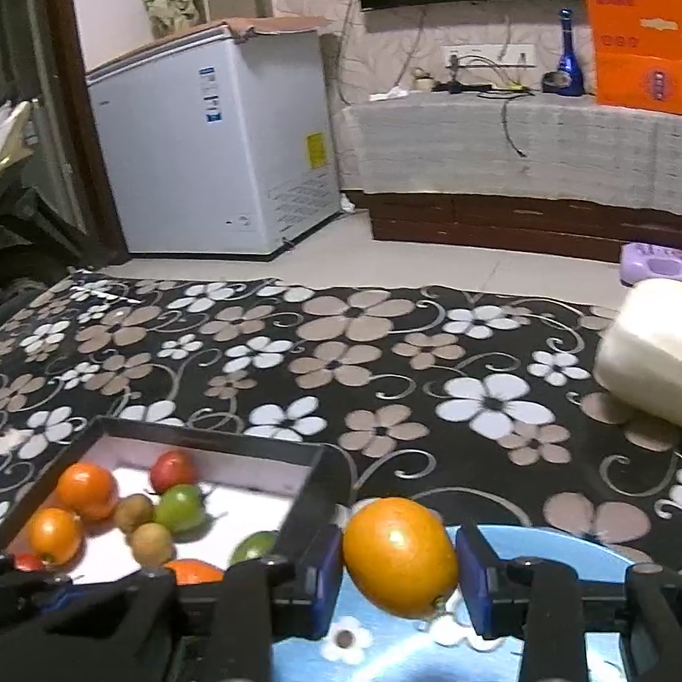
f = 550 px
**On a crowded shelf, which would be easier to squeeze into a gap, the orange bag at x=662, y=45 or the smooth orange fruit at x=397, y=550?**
The smooth orange fruit.

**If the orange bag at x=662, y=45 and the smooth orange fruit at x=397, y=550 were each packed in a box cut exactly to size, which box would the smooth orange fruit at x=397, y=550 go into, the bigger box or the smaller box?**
The smaller box.

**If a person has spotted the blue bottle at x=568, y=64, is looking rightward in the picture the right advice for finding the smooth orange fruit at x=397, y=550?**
No.

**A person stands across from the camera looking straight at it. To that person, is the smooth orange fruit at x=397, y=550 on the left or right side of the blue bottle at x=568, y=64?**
Right.

